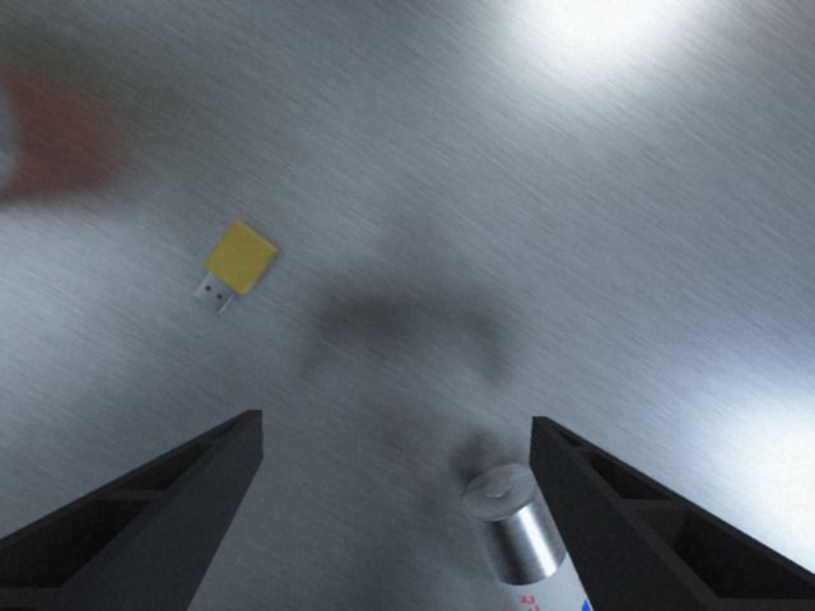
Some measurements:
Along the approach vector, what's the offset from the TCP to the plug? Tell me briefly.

Close to 2.9 cm.

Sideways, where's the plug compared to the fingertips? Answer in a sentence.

It's 6.1 cm left.

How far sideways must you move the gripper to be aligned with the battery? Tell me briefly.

Should be 4.4 cm right.

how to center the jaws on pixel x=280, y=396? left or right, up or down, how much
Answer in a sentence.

The offset is 4.9 cm left and 0.0 cm up.

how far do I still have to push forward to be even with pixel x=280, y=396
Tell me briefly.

Around 3.7 cm to go.

